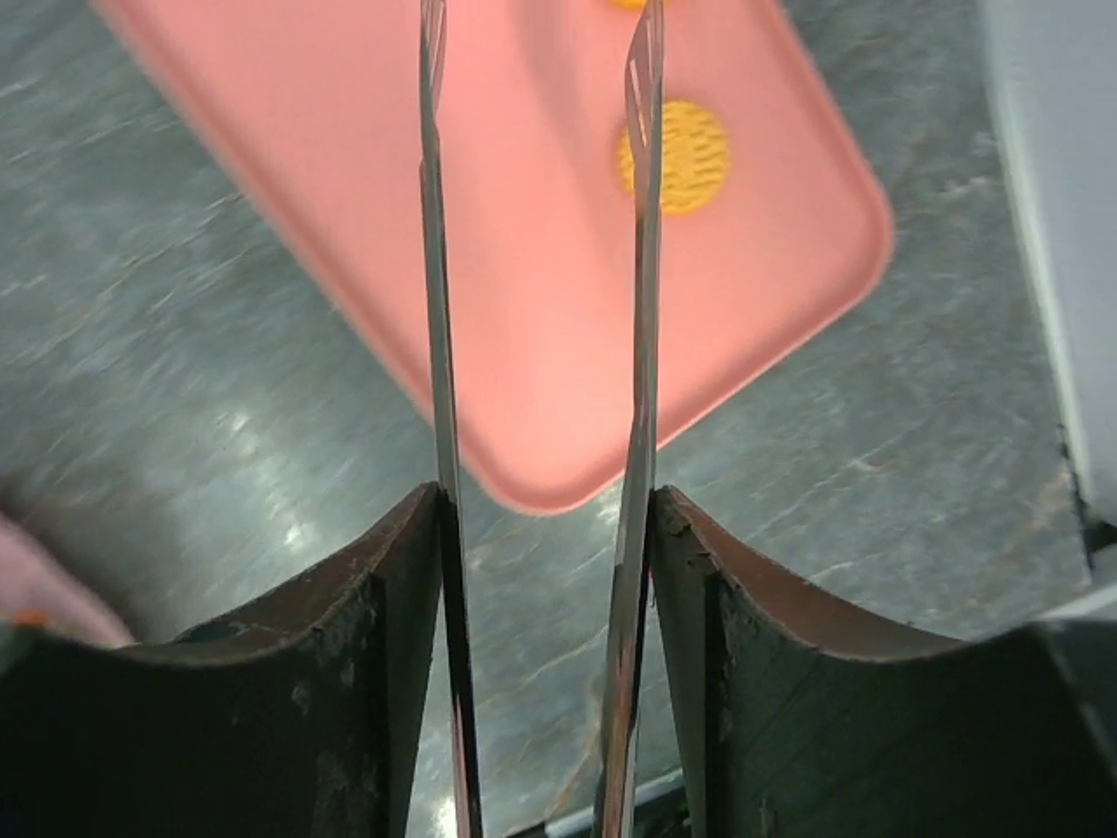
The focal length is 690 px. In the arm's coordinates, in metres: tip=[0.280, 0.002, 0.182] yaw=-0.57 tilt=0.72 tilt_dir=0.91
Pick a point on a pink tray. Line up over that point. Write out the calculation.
Pink tray: pixel (524, 350)
Spot straight below the gripper: (515, 399)
Offset right in the picture ≈ 0.003 m
Offset up in the picture ≈ 0.022 m
Picture right, in the arm's axes = (cos(yaw), sin(yaw)) = (cos(-0.57), sin(-0.57)) = (0.842, -0.540)
Picture up, in the arm's axes = (-sin(yaw), cos(yaw)) = (0.540, 0.842)
Move = offset right * picture right + offset up * picture up = 0.003 * (0.842, -0.540) + 0.022 * (0.540, 0.842) = (0.014, 0.017) m
Goal = tip + move = (0.280, 0.002) + (0.014, 0.017) = (0.294, 0.019) m
Distance to move = sqrt(0.014^2 + 0.017^2) = 0.022 m
Lined up to begin with (within 0.02 m)? 0.022 >= 0.02, so no
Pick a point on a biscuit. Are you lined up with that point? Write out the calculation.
Biscuit: pixel (672, 157)
Spot straight below the gripper: (515, 399)
Offset right in the picture ≈ 0.067 m
Offset up in the picture ≈ 0.105 m
Picture right, in the arm's axes = (cos(yaw), sin(yaw)) = (cos(-0.57), sin(-0.57)) = (0.842, -0.540)
Picture up, in the arm's axes = (-sin(yaw), cos(yaw)) = (0.540, 0.842)
Move = offset right * picture right + offset up * picture up = 0.067 * (0.842, -0.540) + 0.105 * (0.540, 0.842) = (0.113, 0.052) m
Goal = tip + move = (0.280, 0.002) + (0.113, 0.052) = (0.393, 0.054) m
Distance to move = sqrt(0.113^2 + 0.052^2) = 0.124 m
Lined up (within 0.02 m)? 0.124 >= 0.02, so no
